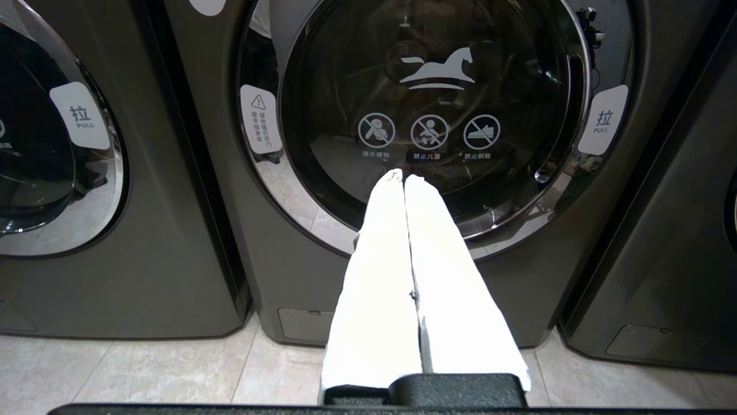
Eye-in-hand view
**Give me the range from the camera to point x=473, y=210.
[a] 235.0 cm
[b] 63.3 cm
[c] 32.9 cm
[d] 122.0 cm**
b

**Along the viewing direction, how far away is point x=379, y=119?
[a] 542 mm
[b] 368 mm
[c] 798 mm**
a

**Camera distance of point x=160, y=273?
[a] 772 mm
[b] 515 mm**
a

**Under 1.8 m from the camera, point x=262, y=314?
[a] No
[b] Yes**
b

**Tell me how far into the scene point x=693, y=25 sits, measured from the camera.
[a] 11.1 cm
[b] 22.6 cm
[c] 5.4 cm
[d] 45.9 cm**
d

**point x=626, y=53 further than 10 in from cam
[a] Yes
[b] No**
a

